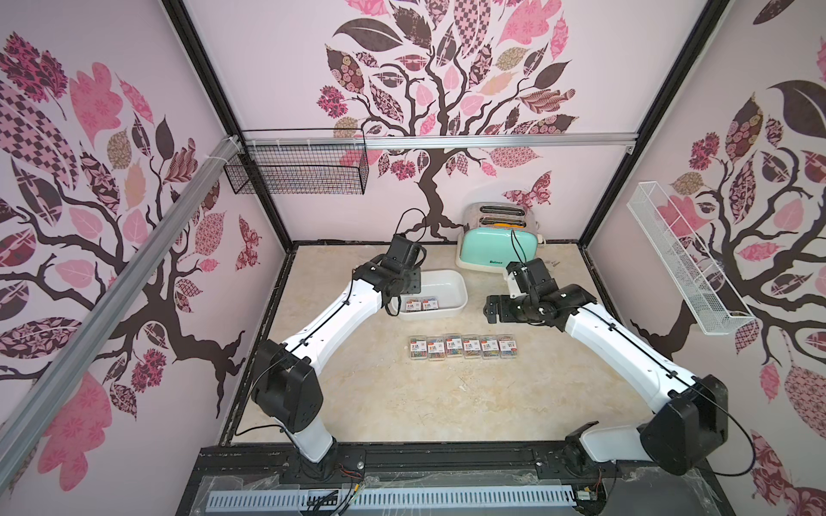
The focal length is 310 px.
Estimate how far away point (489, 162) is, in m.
1.027
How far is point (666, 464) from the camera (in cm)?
44.2
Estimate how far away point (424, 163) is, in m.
1.028
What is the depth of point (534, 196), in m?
1.127
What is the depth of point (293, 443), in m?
0.569
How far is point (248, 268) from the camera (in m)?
1.009
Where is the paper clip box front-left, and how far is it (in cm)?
(418, 345), 93.1 cm
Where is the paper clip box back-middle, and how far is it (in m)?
(490, 343), 0.930 m
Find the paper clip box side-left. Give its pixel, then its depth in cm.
(436, 345), 93.0 cm
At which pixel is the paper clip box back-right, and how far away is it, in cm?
(472, 344), 93.3 cm
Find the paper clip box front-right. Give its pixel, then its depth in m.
(508, 349), 0.928 m
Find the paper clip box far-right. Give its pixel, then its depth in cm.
(453, 343), 93.3 cm
